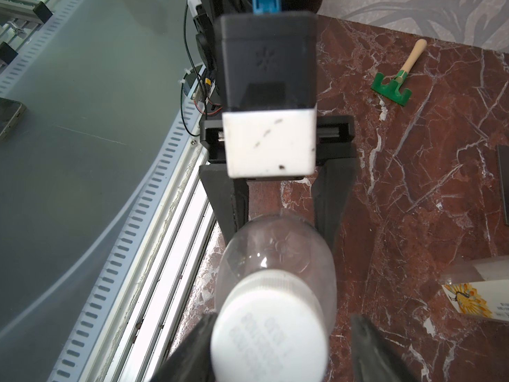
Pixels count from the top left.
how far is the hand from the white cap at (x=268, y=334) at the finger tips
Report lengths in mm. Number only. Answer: 23
